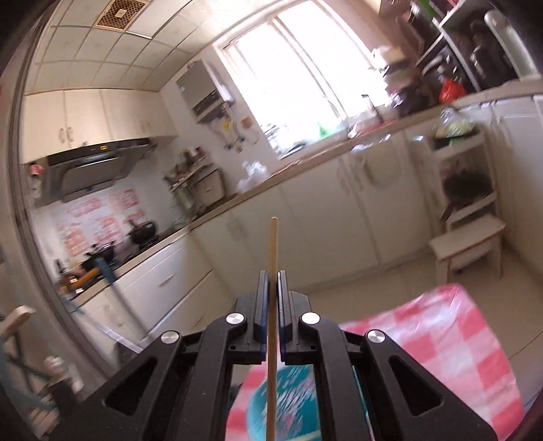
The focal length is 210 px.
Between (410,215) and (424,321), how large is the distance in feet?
2.743

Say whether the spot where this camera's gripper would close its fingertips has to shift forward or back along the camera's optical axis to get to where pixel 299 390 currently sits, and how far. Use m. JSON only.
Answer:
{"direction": "forward", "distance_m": 0.080}

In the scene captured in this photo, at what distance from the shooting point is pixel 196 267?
4.612ft

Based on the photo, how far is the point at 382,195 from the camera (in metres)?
0.973

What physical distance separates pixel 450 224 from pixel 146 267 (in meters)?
1.595

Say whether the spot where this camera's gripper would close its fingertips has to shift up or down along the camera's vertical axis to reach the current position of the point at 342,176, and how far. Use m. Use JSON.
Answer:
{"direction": "up", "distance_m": 0.300}

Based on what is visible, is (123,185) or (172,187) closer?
(123,185)

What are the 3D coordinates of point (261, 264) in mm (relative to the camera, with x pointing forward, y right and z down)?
(1387, -78, 250)

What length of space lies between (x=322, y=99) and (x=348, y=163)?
0.784 meters

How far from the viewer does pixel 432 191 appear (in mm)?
847

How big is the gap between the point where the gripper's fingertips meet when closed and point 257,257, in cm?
126.0

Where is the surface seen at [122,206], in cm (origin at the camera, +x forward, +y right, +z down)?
(150.9, -135.3, -19.2)

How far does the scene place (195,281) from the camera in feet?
4.428

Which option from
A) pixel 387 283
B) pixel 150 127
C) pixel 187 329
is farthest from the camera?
pixel 150 127

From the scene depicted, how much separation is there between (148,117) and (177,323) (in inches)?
70.25

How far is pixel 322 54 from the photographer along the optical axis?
124.6 cm

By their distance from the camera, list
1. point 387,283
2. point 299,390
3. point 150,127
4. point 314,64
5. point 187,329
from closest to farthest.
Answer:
point 299,390 → point 387,283 → point 187,329 → point 314,64 → point 150,127

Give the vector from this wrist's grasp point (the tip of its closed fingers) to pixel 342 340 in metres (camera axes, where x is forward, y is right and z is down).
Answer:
(-0.067, 0.023, 0.002)

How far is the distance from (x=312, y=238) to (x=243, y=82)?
4.850 ft

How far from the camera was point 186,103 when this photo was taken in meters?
1.504

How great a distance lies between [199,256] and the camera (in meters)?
1.472

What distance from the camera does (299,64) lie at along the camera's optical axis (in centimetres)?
134.2

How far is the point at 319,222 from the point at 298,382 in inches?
38.94

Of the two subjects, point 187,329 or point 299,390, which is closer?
point 299,390

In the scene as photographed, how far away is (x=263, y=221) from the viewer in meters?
1.259

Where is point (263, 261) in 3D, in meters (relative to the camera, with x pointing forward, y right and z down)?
(1.369, -0.063, 0.222)

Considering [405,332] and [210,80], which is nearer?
[405,332]
